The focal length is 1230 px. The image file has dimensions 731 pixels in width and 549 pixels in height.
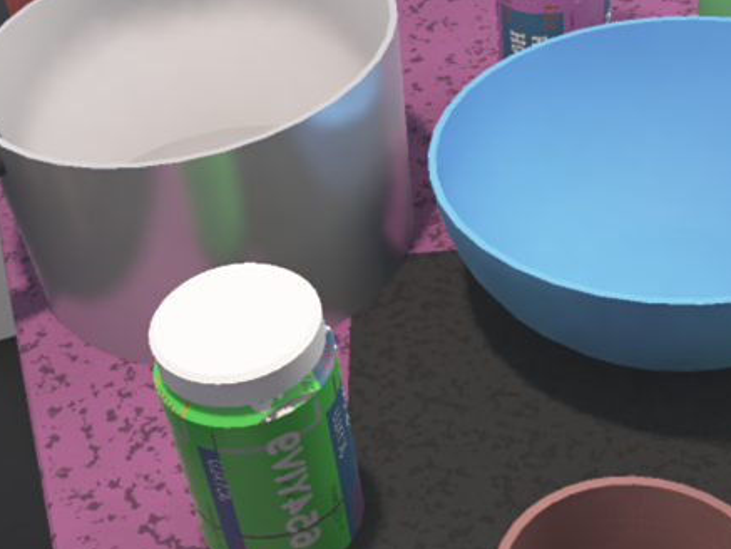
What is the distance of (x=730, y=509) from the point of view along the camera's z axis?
14.52 inches

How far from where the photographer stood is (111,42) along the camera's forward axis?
650 millimetres

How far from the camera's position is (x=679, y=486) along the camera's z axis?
37.7 centimetres

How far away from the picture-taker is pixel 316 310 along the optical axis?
1.362 feet

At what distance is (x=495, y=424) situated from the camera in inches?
20.25

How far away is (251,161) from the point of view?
493 mm

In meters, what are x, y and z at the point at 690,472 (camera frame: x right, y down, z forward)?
(0.124, 0.076, 0.485)

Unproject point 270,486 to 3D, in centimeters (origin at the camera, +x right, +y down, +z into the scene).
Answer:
(-3.3, 7.4, 42.5)

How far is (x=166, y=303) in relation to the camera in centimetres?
42.6

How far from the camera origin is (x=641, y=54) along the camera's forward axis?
0.596 m

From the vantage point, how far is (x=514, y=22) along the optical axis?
0.628 m
